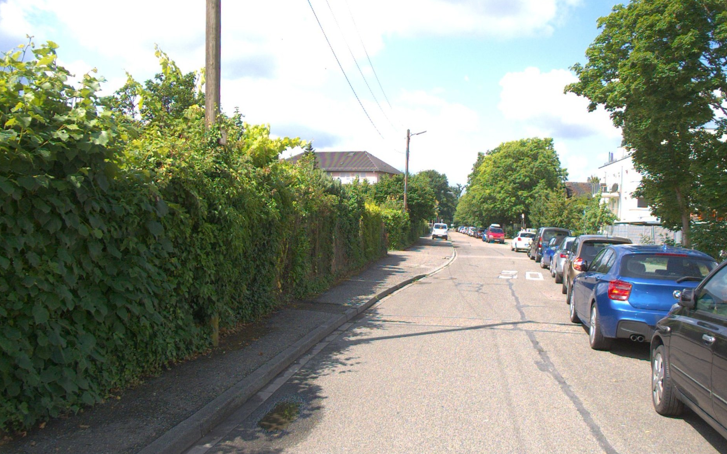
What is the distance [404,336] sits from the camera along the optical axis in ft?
29.8

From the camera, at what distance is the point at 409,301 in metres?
13.5

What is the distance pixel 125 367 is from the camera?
17.7 ft

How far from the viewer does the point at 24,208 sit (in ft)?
13.4

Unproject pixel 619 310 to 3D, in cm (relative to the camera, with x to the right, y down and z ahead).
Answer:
(326, 101, 799)

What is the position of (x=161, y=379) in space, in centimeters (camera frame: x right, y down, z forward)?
(-186, 134, 583)

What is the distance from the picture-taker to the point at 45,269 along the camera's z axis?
423 centimetres

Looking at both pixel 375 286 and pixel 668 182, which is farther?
pixel 668 182

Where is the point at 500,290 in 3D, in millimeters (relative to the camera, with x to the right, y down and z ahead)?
(3591, 1585, 16481)

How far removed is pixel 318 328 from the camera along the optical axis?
8.94 m

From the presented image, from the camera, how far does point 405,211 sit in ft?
143

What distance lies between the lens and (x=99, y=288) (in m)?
5.08

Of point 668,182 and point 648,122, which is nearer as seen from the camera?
point 648,122

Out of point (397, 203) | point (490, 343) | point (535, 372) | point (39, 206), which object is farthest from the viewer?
point (397, 203)

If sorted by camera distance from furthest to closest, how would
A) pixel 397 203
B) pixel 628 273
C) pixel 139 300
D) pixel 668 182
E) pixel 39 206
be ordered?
pixel 397 203 → pixel 668 182 → pixel 628 273 → pixel 139 300 → pixel 39 206

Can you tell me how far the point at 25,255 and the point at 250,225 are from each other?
3787mm

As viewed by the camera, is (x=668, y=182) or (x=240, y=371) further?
(x=668, y=182)

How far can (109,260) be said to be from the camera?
17.0 ft

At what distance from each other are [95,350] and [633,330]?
641cm

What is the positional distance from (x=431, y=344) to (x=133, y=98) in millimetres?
5185

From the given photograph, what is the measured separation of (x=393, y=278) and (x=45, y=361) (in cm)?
1412

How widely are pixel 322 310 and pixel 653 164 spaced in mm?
22398

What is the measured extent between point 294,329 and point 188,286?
260 centimetres
